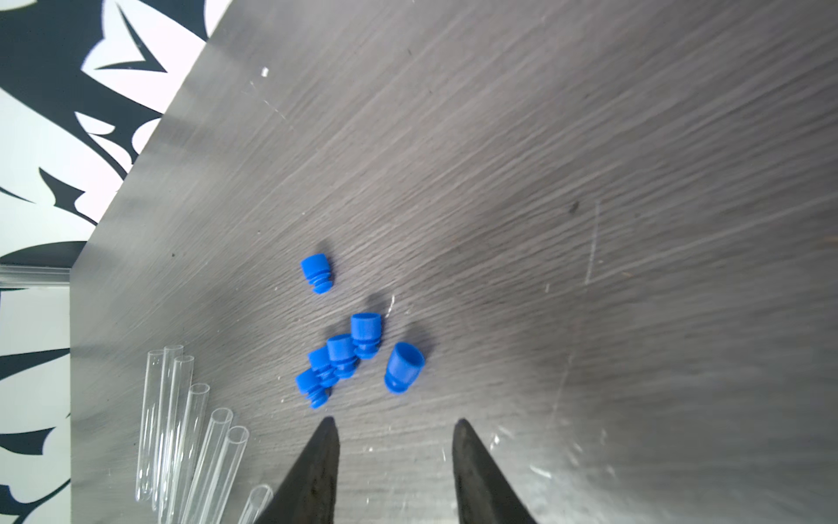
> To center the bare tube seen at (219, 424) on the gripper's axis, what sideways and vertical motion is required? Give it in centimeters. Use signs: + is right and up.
[-15.6, -13.3]
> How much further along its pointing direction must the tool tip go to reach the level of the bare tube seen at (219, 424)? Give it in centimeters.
10.0
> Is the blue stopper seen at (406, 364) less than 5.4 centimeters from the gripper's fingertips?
yes
